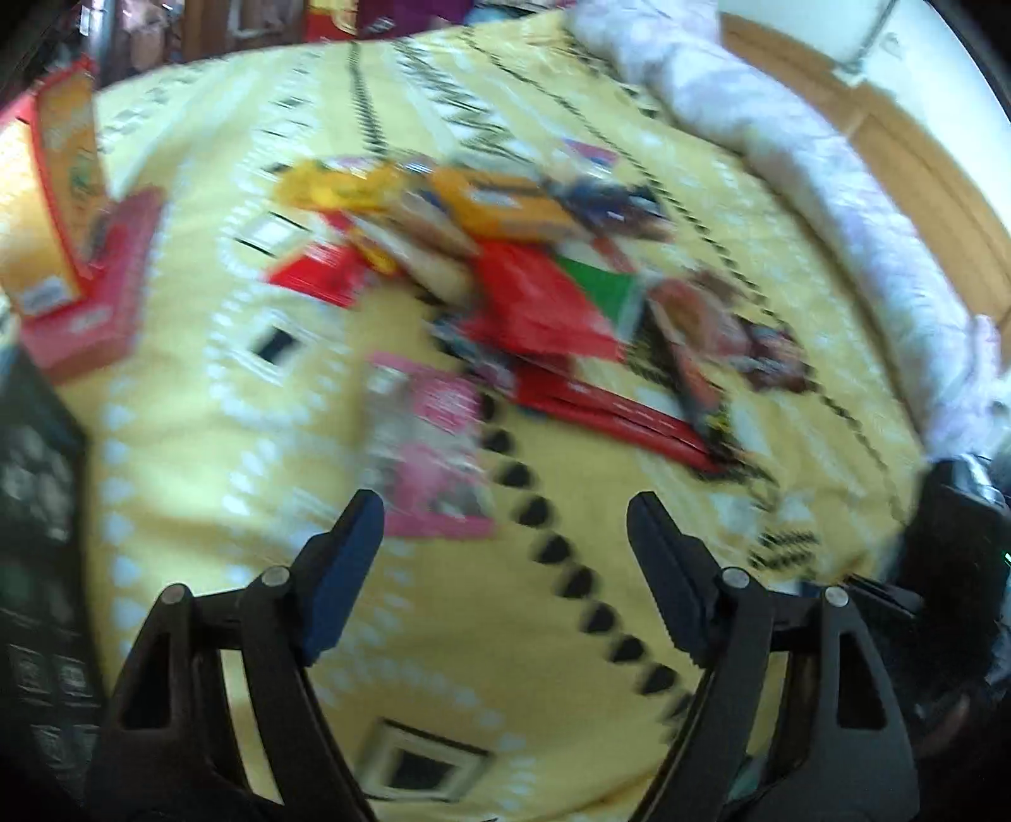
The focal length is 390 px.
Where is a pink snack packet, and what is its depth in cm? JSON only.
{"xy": [436, 449], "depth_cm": 16.2}
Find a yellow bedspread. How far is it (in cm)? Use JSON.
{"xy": [190, 442], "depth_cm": 12.6}
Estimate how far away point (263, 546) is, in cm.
11.8
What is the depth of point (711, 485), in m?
0.185
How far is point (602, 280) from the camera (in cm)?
23.3
